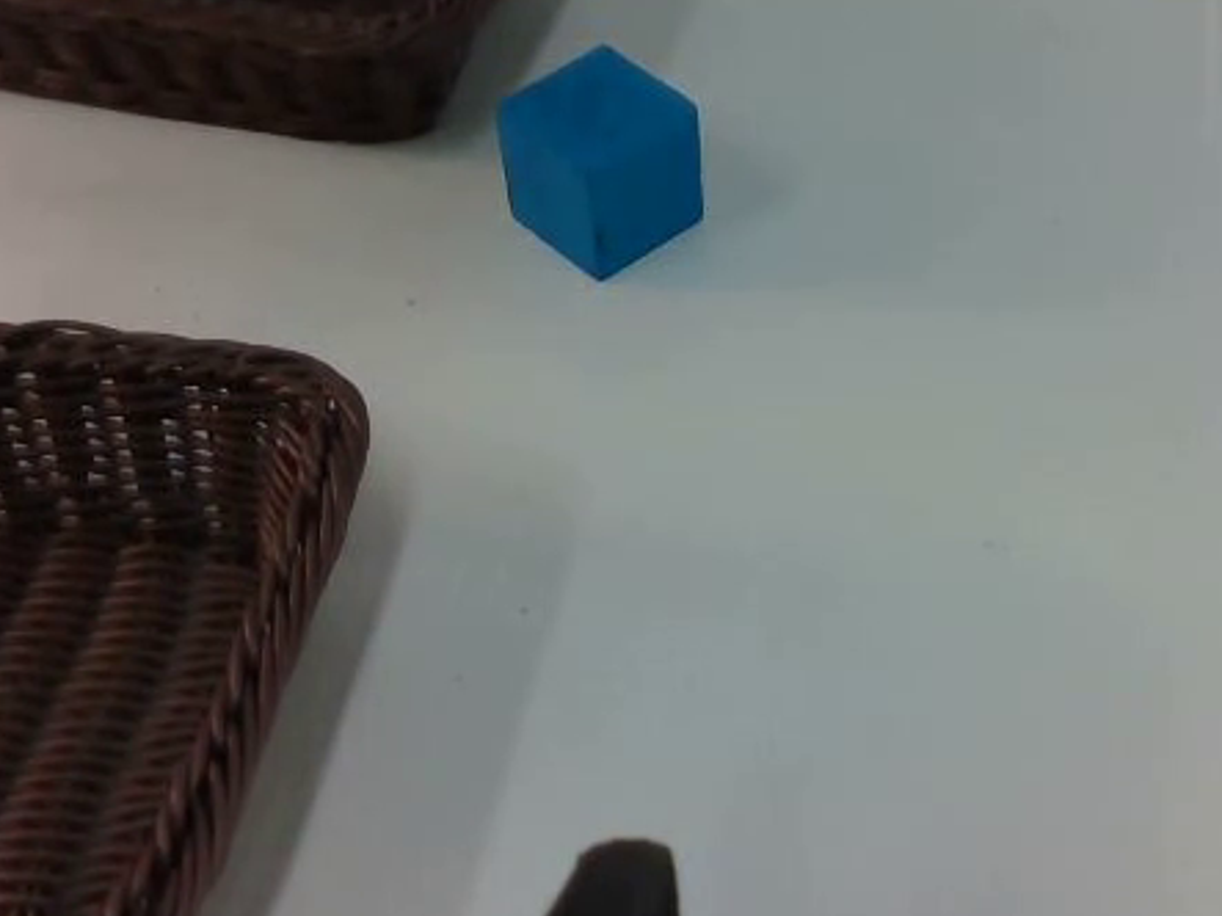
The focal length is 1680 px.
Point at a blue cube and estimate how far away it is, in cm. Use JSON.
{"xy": [599, 144], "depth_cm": 54.2}
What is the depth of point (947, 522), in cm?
50.1
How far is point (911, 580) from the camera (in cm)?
48.6
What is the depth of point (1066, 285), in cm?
56.8
